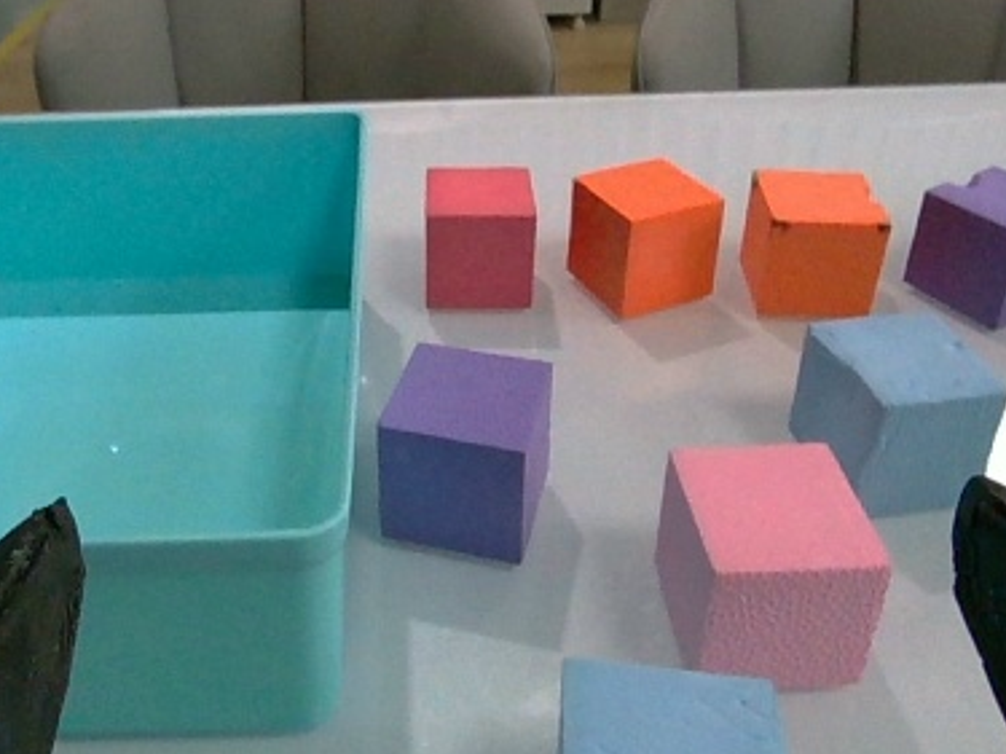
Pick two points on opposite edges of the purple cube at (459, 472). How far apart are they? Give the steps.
Actual size ≈ 7.9 cm
Opposite edges: (448, 547), (477, 353)
Size in pixels = √((477 − 448)² + (547 − 353)²) = 196 px
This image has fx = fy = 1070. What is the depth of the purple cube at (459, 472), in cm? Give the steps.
Distance from the camera = focal length × actual size / size in pixels = 1070 × 7.9 / 196 = 43.1 cm
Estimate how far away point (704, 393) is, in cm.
52.6
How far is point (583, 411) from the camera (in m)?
0.52
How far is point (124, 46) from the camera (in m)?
0.95
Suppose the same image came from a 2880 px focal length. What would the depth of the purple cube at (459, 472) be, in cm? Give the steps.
Distance from the camera = focal length × actual size / size in pixels = 2880 × 7.9 / 196 = 116.1 cm
